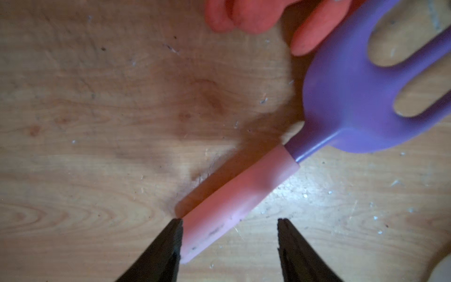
<question>depth of the pink handle seen at column 223, row 209</question>
<answer>9.8 cm</answer>
<question>Compute the x-y correction (gripper frame, no approach) needed to point the gripper at the pink handle seen at column 223, row 209.</question>
<answer>0.3 cm to the left, 0.5 cm up</answer>
